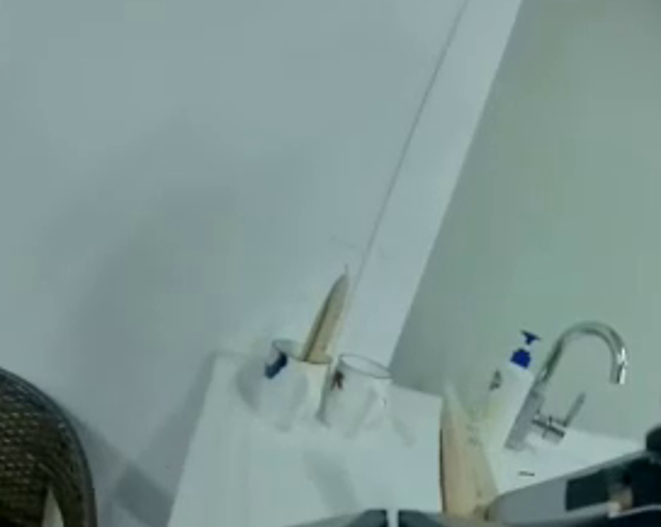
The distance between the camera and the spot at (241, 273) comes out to 51.9 centimetres.
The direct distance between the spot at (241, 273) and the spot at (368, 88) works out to 32.4 centimetres.
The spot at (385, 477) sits 37.8 centimetres from the camera.
